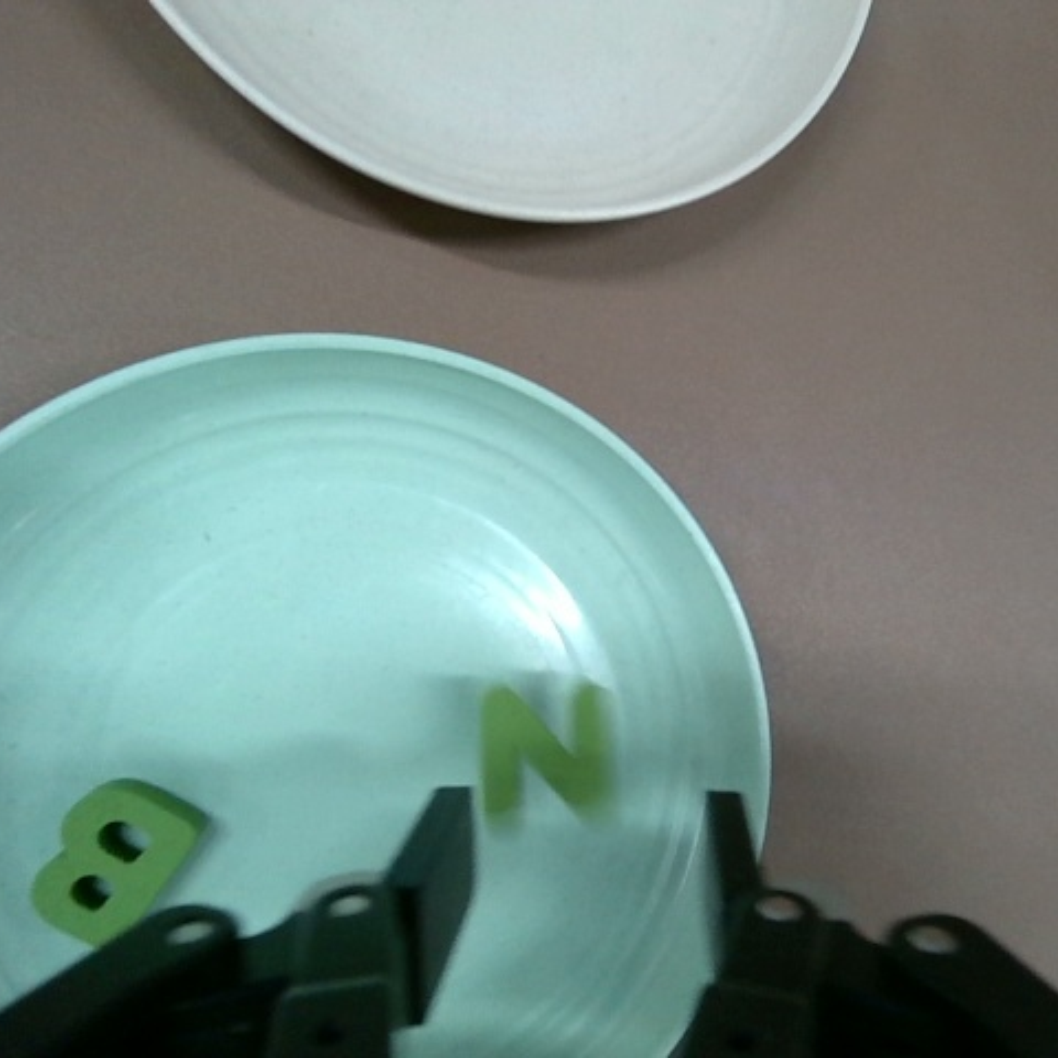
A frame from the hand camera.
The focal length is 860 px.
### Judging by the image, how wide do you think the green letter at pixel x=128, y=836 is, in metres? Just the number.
0.023

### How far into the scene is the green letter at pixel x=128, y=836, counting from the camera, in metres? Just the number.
0.184

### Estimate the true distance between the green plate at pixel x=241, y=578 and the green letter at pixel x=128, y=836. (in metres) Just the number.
0.060

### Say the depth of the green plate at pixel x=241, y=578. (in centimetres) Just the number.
19.4

